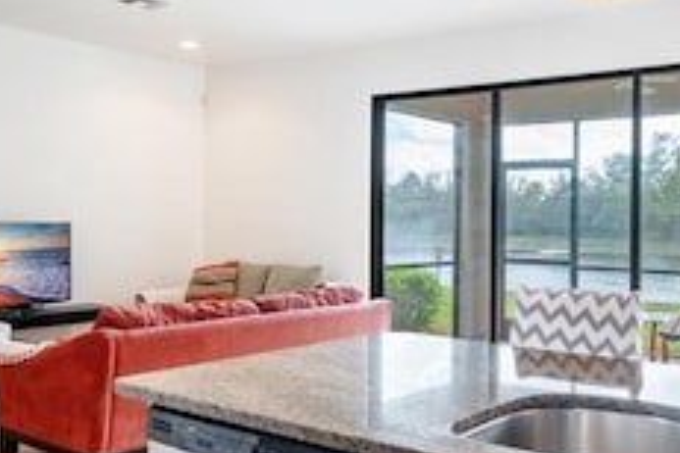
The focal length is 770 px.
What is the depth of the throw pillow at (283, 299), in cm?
450.0
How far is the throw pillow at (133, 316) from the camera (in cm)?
368.5
